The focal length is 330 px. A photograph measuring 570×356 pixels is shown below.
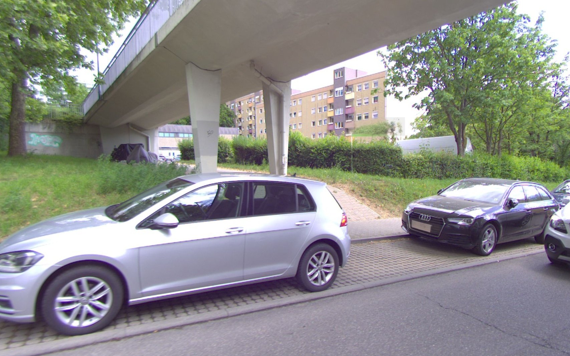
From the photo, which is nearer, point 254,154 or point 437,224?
point 437,224

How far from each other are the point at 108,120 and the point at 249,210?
23.3 metres

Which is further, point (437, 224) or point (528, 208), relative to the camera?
point (528, 208)

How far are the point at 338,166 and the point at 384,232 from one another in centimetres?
650

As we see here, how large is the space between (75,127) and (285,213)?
27895 millimetres

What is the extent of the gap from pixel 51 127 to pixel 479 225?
29032mm

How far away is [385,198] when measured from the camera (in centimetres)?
1137

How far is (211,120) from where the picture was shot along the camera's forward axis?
1096 centimetres

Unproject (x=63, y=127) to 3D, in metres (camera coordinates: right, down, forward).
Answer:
(-17.09, -3.78, 25.69)

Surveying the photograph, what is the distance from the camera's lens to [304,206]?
4420 millimetres

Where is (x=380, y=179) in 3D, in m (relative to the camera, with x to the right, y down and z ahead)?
(3.73, 0.05, 12.70)

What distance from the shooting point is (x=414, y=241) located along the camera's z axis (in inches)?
283

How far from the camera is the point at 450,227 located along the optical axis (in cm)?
640

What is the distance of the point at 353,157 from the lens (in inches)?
585

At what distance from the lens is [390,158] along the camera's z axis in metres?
14.2

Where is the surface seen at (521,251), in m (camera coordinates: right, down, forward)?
(4.99, 1.50, 6.82)

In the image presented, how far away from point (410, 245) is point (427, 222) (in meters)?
0.60

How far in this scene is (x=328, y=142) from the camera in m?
15.6

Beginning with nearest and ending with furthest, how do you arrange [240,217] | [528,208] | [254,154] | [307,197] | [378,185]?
1. [240,217]
2. [307,197]
3. [528,208]
4. [378,185]
5. [254,154]

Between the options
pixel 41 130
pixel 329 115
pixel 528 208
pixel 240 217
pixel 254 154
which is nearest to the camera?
pixel 240 217

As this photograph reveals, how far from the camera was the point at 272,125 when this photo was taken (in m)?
12.5

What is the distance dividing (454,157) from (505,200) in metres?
10.1
